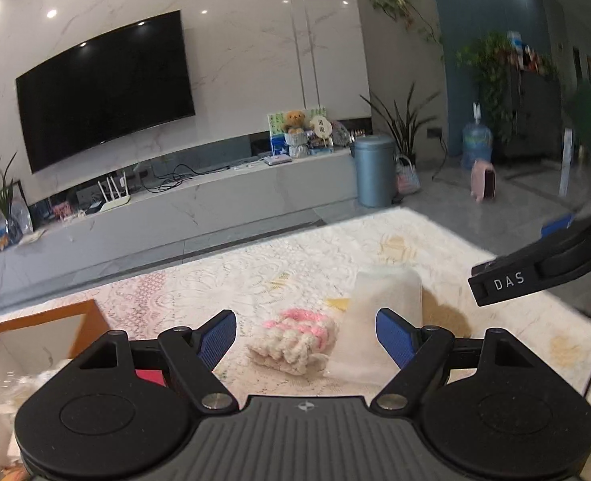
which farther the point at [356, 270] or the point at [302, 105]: the point at [302, 105]
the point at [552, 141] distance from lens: 6.8 ft
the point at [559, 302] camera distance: 0.9 ft
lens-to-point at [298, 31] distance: 5.0 ft
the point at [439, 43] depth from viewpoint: 5.7 ft
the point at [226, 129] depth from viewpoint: 5.5 ft
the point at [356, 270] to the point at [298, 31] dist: 5.7 ft
